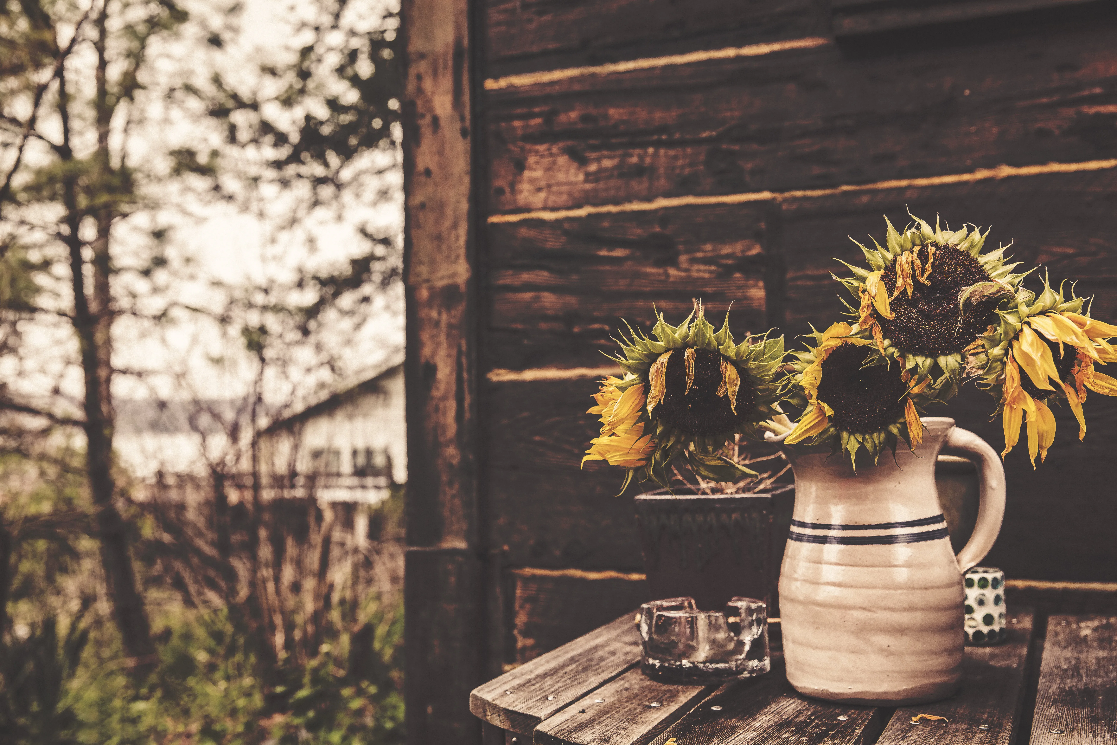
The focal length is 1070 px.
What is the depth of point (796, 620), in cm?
90.2
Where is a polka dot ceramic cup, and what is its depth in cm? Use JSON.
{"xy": [984, 605], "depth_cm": 105.0}
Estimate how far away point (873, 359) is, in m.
0.825
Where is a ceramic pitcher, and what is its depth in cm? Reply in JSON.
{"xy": [881, 571], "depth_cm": 87.5}
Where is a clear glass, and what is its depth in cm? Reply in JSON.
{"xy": [704, 640], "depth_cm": 97.2}
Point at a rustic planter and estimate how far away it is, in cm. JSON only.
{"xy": [709, 544], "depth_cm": 106.7}
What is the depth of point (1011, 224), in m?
1.263
